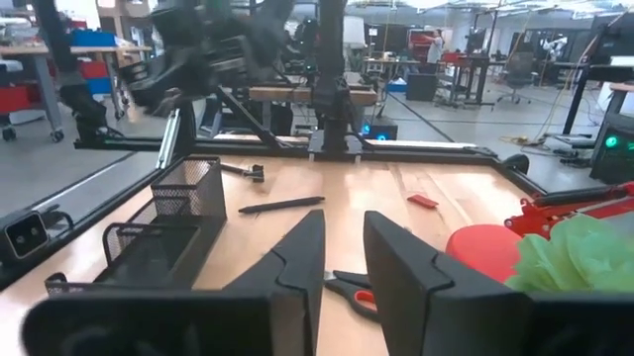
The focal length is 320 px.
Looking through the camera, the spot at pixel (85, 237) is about 427 millimeters away.
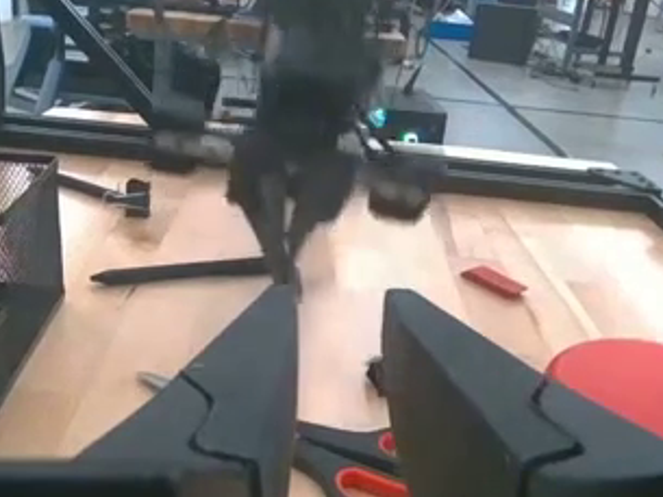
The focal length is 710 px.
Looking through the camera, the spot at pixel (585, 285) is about 585 millimeters away.
